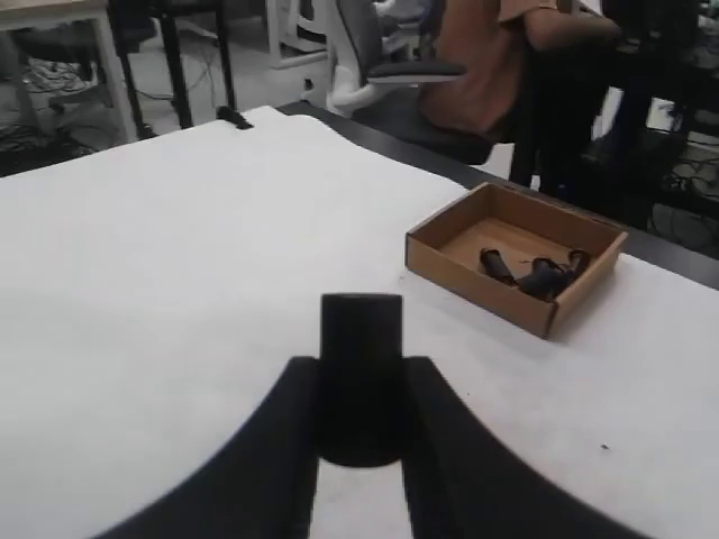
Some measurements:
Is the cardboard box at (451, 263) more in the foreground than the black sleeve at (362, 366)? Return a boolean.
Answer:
false
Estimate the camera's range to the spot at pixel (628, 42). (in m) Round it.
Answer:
Depth: 1.29 m.
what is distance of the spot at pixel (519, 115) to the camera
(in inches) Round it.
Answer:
The spot at pixel (519, 115) sits about 61 in away.
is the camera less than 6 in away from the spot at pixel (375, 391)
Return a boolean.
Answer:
true
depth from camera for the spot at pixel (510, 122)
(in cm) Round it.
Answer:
It's about 161 cm away.
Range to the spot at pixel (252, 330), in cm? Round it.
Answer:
Around 46 cm.
